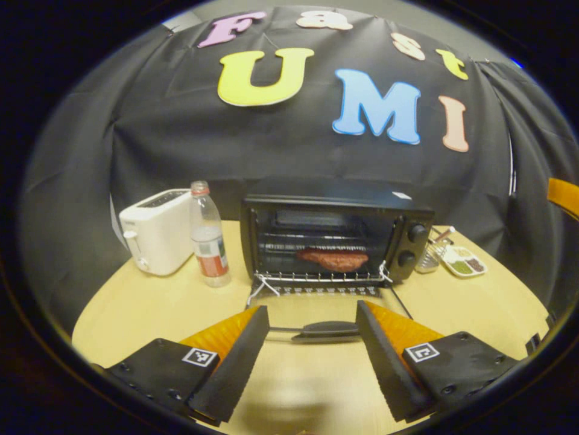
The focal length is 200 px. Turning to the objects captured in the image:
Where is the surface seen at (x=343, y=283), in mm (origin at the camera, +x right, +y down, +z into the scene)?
(102, 142, 339)

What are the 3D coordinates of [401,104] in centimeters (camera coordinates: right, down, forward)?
(40.3, -48.6, 51.3)

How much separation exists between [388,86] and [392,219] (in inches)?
24.88

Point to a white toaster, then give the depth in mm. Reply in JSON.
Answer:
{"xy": [156, 230], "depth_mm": 343}

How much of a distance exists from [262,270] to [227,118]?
0.544 metres

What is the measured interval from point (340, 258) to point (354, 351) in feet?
0.601

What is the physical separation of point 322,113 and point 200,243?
0.561m

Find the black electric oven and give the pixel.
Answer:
(335, 232)

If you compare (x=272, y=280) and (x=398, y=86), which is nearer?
(x=272, y=280)

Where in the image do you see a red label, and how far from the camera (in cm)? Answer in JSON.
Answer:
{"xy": [213, 266], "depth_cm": 34.7}

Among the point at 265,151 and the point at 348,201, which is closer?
the point at 348,201

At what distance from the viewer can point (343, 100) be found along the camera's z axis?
0.524 m

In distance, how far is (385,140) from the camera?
57.1 cm

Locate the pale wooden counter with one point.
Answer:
(149, 302)

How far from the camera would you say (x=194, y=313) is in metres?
0.285

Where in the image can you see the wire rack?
(319, 277)

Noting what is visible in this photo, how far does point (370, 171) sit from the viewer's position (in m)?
0.620

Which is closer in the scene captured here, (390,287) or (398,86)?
(390,287)

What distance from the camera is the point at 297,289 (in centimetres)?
35.5

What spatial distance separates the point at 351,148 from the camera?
0.590 metres

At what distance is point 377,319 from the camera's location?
0.103m

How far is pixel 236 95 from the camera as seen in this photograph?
0.510 meters
